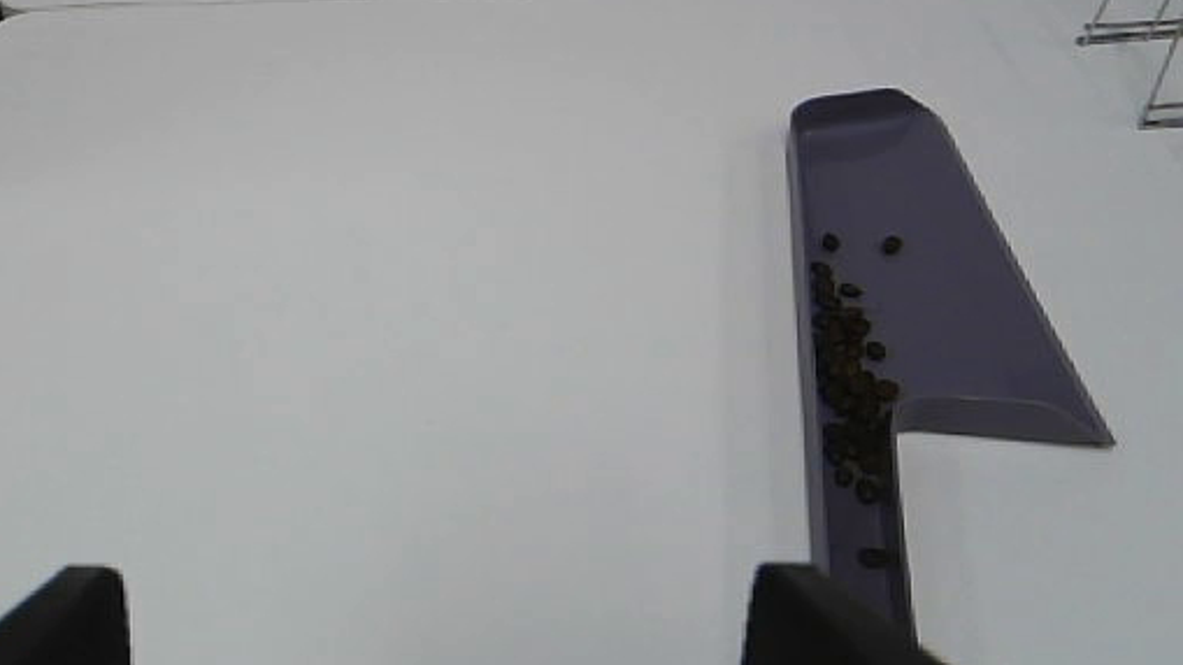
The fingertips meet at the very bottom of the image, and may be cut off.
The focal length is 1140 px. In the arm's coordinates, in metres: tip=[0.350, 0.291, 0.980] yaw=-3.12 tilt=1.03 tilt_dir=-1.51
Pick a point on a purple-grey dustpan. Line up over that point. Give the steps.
Purple-grey dustpan: at (937, 305)
Where the gripper would land: below the picture
Gap right in the picture ≈ 0.209 m
Gap up in the picture ≈ 0.274 m
Picture right, in the arm's axes = (cos(yaw), sin(yaw)) = (cos(-3.12), sin(-3.12)) = (-1.000, -0.022)
Picture up, in the arm's axes = (-sin(yaw), cos(yaw)) = (0.022, -1.000)
Move = gap right × picture right + gap up × picture up = 0.209 × (-1.000, -0.022) + 0.274 × (0.022, -1.000) = (-0.203, -0.279) m
Goal = tip + move = (0.350, 0.291) + (-0.203, -0.279) = (0.147, 0.012) m
Distance to move = √((-0.203)² + (-0.279)²) = 0.345 m
Lined up to begin with (within 0.02 m)? 0.345 ≥ 0.02, so no
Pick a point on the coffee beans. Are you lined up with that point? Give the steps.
Coffee beans: at (847, 382)
Where the gripper would land: below the picture
Gap right in the picture ≈ 0.160 m
Gap up in the picture ≈ 0.230 m
Picture right, in the arm's axes = (cos(yaw), sin(yaw)) = (cos(-3.12), sin(-3.12)) = (-1.000, -0.022)
Picture up, in the arm's axes = (-sin(yaw), cos(yaw)) = (0.022, -1.000)
Move = gap right × picture right + gap up × picture up = 0.160 × (-1.000, -0.022) + 0.230 × (0.022, -1.000) = (-0.155, -0.234) m
Goal = tip + move = (0.350, 0.291) + (-0.155, -0.234) = (0.195, 0.057) m
Distance to move = √((-0.155)² + (-0.234)²) = 0.281 m
Lined up (within 0.02 m)? 0.281 ≥ 0.02, so no
